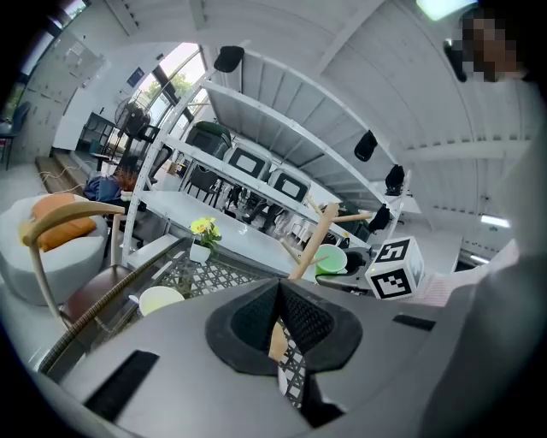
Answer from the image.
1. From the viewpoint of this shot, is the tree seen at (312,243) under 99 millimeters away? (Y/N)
N
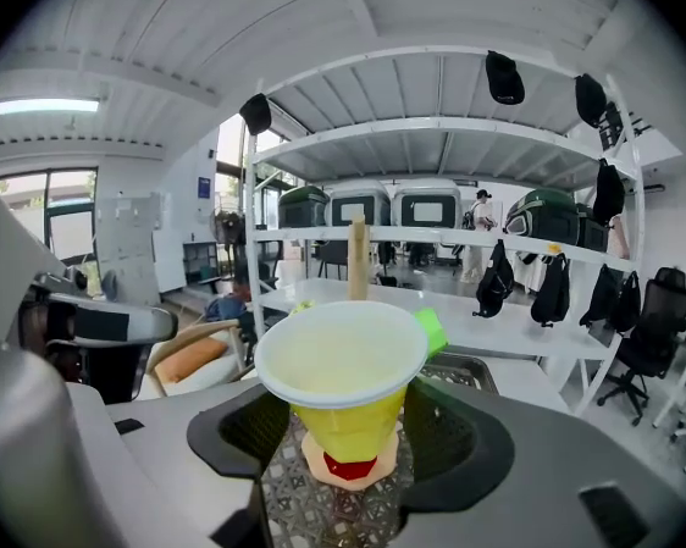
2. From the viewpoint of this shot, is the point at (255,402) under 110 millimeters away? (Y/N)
Y
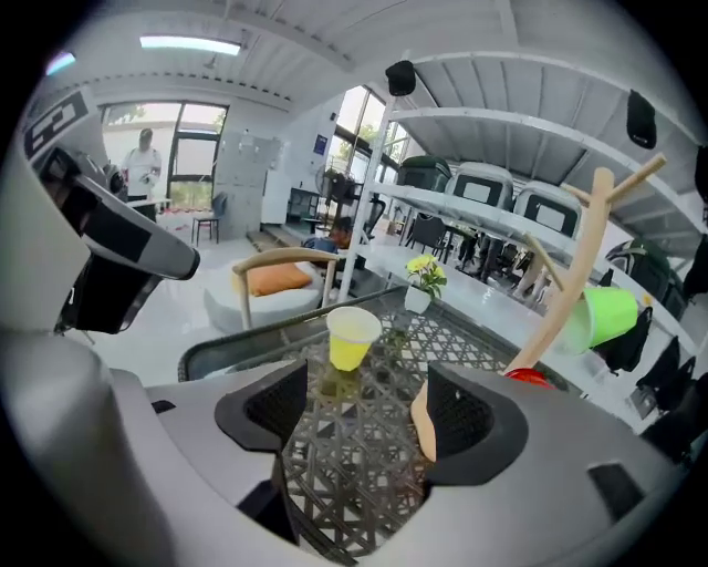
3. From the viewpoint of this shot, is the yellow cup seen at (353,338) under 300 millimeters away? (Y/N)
Y
